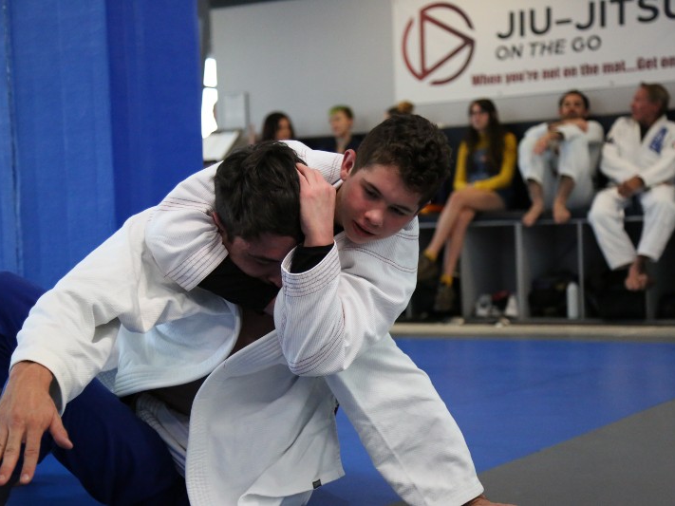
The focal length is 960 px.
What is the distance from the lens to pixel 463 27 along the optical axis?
8150 mm

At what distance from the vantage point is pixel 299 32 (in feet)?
29.7

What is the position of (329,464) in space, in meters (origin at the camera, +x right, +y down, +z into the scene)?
(-0.02, 0.47, 2.12)

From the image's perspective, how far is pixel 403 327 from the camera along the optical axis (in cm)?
715

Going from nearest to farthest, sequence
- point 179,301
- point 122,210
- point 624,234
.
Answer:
point 179,301 → point 122,210 → point 624,234

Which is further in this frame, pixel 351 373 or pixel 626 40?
pixel 626 40

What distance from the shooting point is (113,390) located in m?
2.18

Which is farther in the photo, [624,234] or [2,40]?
[624,234]

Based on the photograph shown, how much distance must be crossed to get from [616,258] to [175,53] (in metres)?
4.34

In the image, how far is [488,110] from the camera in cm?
750

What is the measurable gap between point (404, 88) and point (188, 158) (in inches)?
217

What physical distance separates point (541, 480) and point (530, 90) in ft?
19.2

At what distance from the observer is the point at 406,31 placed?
842cm

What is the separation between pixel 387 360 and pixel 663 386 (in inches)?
93.5

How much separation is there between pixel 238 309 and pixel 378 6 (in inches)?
274

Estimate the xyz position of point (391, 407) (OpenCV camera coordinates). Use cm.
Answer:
(11, 33, 204)

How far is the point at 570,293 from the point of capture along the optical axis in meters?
6.97

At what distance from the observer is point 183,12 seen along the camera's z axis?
3.14 metres

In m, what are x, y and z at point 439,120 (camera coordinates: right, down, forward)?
(0.88, -1.15, 8.29)

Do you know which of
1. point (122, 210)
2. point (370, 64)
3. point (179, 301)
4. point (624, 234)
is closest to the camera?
point (179, 301)

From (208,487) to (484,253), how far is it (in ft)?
19.3

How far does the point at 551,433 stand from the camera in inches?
124
